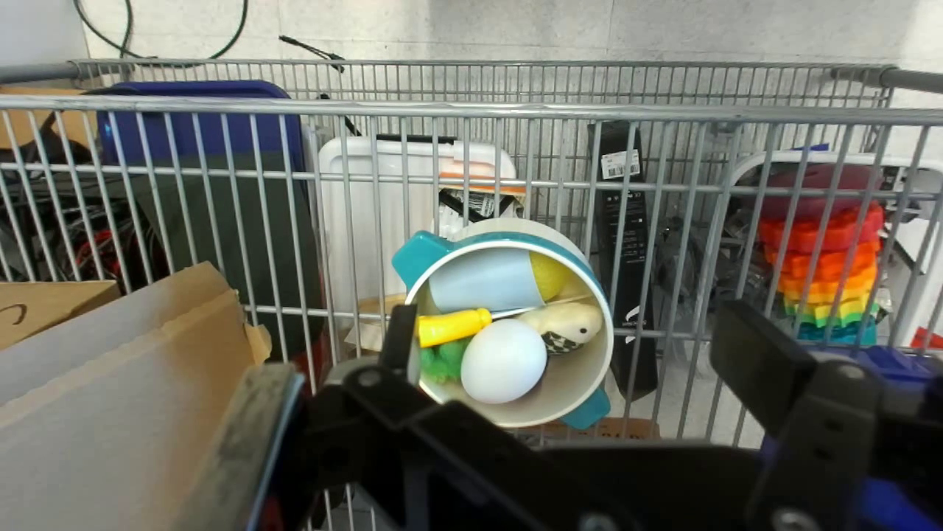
width (the white ball): 5.4 cm
distance between the white ball @ (505, 352) and the yellow handle @ (450, 327): 3.6 cm
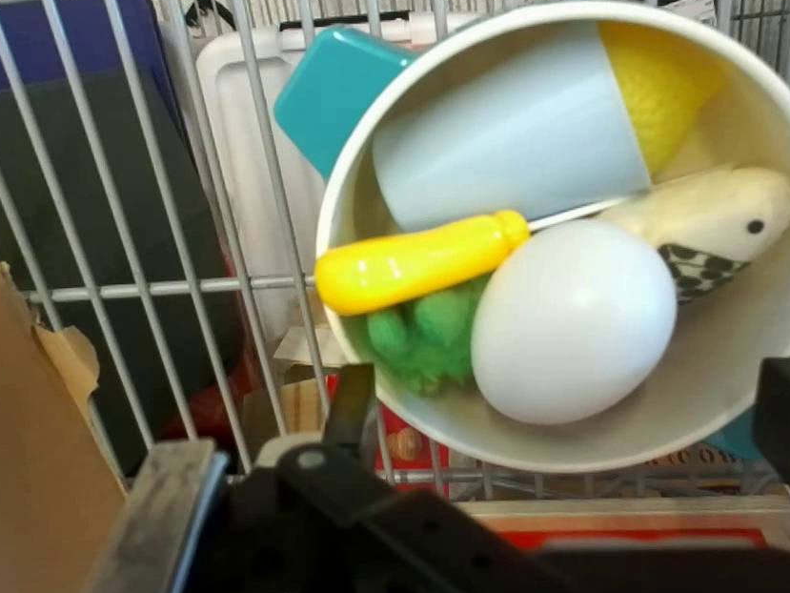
width (the yellow handle): 1.5 cm
distance between the white ball @ (577, 310) and the yellow handle @ (390, 269): 4.4 cm
